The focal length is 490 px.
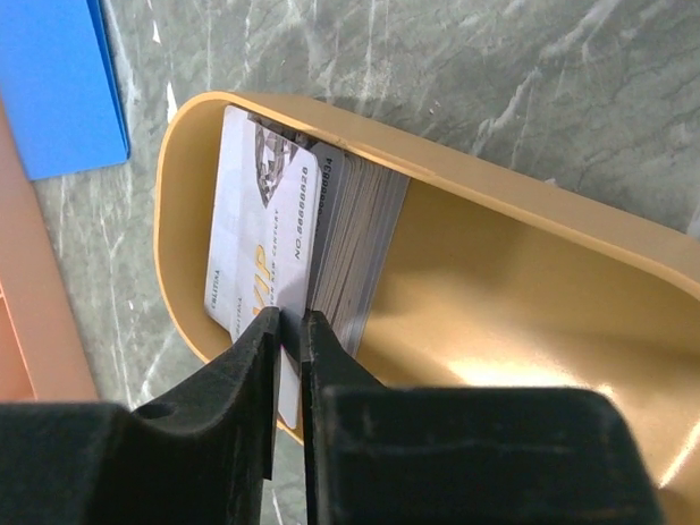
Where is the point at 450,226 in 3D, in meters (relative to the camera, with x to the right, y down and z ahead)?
(0.031, -0.011, 0.157)

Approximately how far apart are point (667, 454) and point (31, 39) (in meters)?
0.376

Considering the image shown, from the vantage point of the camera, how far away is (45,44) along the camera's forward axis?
28.3 cm

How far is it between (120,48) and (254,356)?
0.731 feet

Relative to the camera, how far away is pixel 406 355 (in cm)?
17.7

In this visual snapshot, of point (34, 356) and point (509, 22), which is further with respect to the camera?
point (34, 356)

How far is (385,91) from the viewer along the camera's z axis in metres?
0.164

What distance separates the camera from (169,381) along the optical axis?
0.980ft

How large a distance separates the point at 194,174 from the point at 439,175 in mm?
106

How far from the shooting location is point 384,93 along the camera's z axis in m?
0.164

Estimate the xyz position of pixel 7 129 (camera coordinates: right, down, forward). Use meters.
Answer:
(-0.262, -0.102, 0.354)

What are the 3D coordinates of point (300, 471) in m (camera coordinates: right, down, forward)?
(-0.025, 0.102, 0.238)

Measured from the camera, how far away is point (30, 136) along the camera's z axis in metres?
0.333

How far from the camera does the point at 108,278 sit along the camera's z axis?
1.048 ft

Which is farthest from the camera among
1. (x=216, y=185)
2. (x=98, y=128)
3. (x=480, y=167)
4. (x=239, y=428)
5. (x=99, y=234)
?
(x=99, y=234)

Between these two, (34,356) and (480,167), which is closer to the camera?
(480,167)

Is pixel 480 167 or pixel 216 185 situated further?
pixel 216 185

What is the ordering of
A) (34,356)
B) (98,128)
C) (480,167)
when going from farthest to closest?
(34,356), (98,128), (480,167)

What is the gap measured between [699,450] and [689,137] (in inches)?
3.03

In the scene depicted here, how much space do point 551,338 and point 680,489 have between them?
4.7cm

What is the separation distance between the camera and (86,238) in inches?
12.81

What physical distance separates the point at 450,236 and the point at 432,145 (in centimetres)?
3.2

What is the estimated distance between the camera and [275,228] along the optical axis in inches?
5.82
